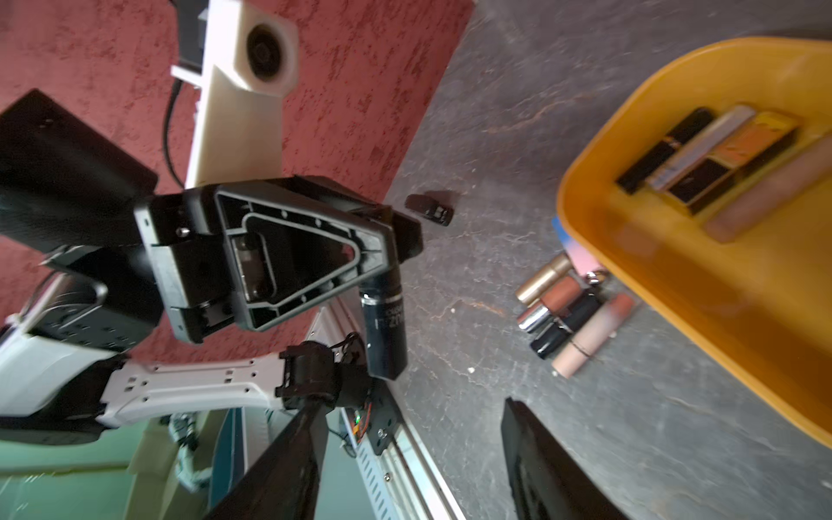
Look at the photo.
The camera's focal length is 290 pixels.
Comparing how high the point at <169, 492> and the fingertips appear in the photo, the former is lower.
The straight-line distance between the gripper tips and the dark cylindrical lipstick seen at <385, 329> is 2 inches.
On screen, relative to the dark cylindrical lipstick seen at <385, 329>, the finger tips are lower.
